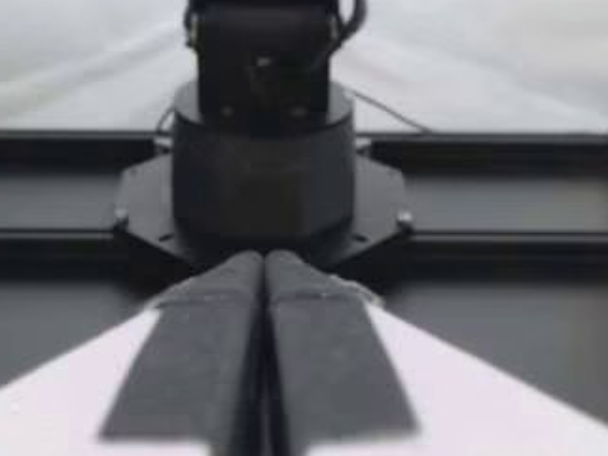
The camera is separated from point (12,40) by 105.8 centimetres.
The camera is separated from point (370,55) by 108.2 centimetres.
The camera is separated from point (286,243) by 76.4 centimetres.
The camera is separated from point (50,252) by 78.1 centimetres.
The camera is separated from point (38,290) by 75.0 centimetres.
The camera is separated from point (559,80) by 109.2 centimetres.
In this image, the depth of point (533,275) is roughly 76.7 centimetres.
